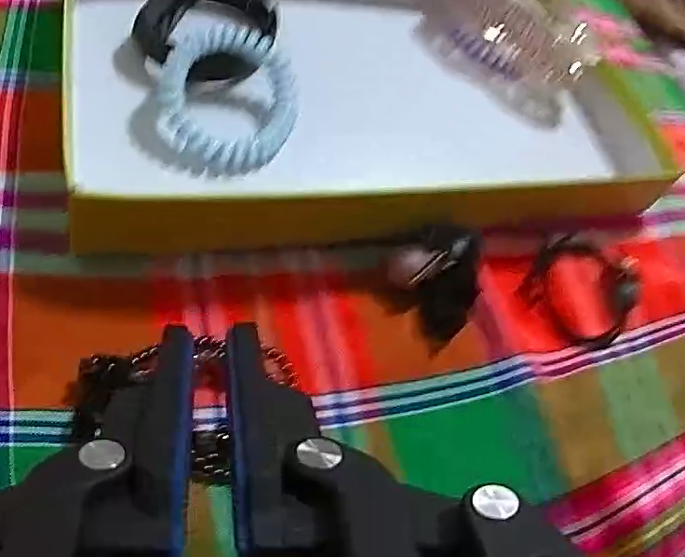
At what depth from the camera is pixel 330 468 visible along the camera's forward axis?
82 mm

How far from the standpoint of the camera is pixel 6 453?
0.13 meters

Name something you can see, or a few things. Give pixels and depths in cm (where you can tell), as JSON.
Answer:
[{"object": "small dark clip", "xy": [443, 280], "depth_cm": 19.4}, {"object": "charm", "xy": [587, 290], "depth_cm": 23.3}, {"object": "pale blue coil hair tie", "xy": [215, 131]}, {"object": "dark bead chain", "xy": [113, 378]}, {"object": "black band", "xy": [159, 15]}, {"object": "shallow yellow box", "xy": [308, 220], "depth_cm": 17.4}]

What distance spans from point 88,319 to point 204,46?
10.6cm

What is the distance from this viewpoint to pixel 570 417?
0.20m

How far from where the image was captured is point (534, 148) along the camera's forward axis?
0.868 ft

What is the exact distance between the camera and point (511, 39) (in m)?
0.27

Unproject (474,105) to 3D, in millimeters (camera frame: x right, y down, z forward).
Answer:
(66, -80, 264)

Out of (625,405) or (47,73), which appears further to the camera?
(625,405)

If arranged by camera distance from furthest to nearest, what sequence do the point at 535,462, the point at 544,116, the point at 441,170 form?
the point at 544,116 > the point at 441,170 > the point at 535,462

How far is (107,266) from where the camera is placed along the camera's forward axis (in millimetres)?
163

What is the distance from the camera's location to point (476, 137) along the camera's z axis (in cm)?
25.2

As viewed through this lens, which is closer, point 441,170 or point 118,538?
point 118,538

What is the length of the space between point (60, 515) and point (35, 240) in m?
0.12

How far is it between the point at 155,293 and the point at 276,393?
0.08 metres

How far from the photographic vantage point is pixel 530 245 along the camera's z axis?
9.14 inches

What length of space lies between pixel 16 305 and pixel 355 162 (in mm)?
134

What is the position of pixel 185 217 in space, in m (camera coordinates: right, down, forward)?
(-0.044, -0.017, 0.155)
